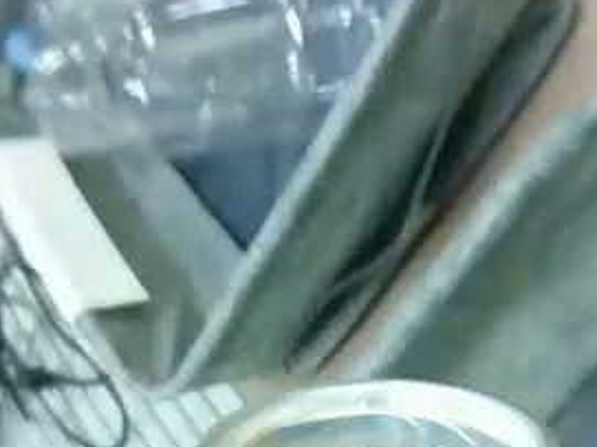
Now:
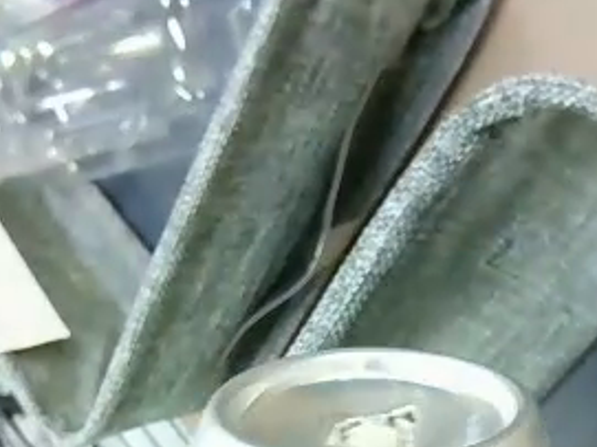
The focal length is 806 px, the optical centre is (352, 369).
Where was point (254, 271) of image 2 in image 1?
[345, 245]
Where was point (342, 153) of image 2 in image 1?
[437, 142]
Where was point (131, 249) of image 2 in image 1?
[204, 223]
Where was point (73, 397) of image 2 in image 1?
[150, 356]
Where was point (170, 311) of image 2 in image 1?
[274, 273]
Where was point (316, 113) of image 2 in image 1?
[423, 103]
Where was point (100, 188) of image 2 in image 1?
[175, 165]
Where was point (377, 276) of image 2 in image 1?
[489, 244]
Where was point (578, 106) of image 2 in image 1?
out of view
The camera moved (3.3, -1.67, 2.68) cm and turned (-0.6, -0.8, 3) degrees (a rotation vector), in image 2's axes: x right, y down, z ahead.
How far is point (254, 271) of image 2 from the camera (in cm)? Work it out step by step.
In image 1: (345, 245)
Lens distortion: small
Corrected for the turn = (345, 245) rotated by (0.6, 0.8, -3) degrees = (350, 237)
Disparity in x = 350 - 254 = 96 px
Pixels from centre = 350 - 352 = -2 px
Depth = (focal length * move right - pixels from centre * move ahead) / disparity = (806 * 3.3 - (-2) * 2.68) / 96 = (2659.8 - (-5.36)) / 96 = 2665.16 / 96 = 27.8 cm
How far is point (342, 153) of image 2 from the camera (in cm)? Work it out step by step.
In image 1: (437, 142)
Lens distortion: too large to triangulate
Depth: about 25.3 cm
